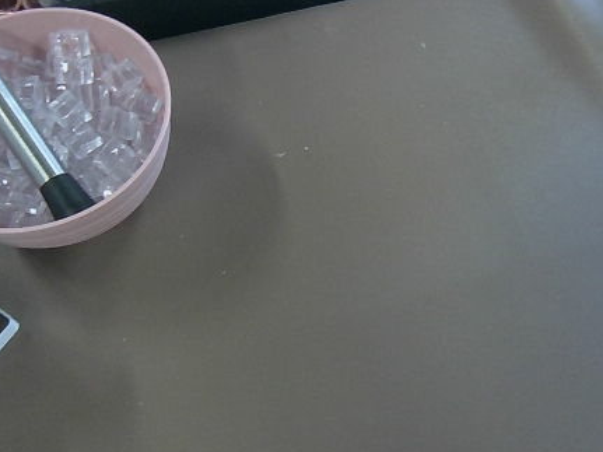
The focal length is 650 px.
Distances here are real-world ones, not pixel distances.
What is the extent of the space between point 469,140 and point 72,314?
37.2 cm

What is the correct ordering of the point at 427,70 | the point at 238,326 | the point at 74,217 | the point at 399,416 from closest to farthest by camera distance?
the point at 74,217
the point at 399,416
the point at 238,326
the point at 427,70

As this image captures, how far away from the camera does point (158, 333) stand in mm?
512

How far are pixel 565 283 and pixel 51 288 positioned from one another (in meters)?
0.418

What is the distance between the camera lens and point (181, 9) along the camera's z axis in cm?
63.0

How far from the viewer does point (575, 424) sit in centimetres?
47.7

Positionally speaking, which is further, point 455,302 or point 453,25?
point 453,25

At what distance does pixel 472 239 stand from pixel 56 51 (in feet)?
1.245

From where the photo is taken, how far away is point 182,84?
620 millimetres

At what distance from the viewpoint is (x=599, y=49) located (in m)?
0.639

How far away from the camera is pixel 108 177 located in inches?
20.21

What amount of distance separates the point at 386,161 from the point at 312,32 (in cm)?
16.2

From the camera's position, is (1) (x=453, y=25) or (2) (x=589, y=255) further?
(1) (x=453, y=25)

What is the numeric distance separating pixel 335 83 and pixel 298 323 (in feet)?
0.789

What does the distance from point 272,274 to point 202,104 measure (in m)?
0.183

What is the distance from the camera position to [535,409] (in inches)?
18.97

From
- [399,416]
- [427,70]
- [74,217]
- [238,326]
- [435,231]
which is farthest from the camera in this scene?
[427,70]

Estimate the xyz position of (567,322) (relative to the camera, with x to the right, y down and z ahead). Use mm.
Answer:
(215, 78, 513)

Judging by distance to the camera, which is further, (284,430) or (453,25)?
(453,25)

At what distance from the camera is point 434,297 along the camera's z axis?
523 millimetres

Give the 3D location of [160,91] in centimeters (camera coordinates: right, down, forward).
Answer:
(-10.9, -10.4, 51.4)

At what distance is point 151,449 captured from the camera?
472mm

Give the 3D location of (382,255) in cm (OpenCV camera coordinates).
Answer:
(6.8, 2.5, 54.0)
